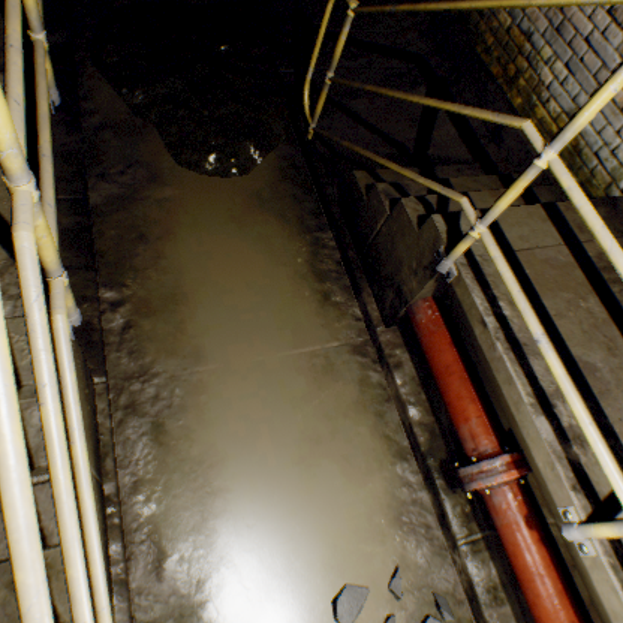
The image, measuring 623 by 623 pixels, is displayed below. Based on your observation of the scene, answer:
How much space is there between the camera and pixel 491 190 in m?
2.98

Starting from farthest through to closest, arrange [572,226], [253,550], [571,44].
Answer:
[571,44] → [572,226] → [253,550]

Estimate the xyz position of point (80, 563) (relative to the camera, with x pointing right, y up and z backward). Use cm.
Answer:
(-60, -65, -126)

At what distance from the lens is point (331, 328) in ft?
10.5

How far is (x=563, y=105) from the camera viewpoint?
327 cm

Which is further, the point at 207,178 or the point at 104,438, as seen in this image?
the point at 207,178

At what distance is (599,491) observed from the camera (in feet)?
6.74

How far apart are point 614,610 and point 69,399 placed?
2.12 m

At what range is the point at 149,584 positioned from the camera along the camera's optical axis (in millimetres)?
2333

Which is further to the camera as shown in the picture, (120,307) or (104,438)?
(120,307)

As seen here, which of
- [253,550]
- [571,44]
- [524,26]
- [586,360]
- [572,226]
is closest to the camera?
[586,360]

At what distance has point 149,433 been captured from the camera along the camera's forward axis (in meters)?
2.62

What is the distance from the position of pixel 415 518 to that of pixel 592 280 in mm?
1615

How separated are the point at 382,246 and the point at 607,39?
1.85m

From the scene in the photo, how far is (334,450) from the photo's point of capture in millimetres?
2856

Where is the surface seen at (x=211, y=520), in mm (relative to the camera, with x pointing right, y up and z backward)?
(-520, -1066, -2523)

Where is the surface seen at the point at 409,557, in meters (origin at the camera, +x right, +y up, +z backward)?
(0.52, -1.32, -2.71)

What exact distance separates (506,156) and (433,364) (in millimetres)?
1919

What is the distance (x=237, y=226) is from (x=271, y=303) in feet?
2.10

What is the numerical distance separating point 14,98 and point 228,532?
7.12 feet

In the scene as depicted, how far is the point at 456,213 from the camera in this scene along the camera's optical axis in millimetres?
2569

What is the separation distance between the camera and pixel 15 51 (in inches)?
53.0

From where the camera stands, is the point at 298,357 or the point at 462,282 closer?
the point at 462,282
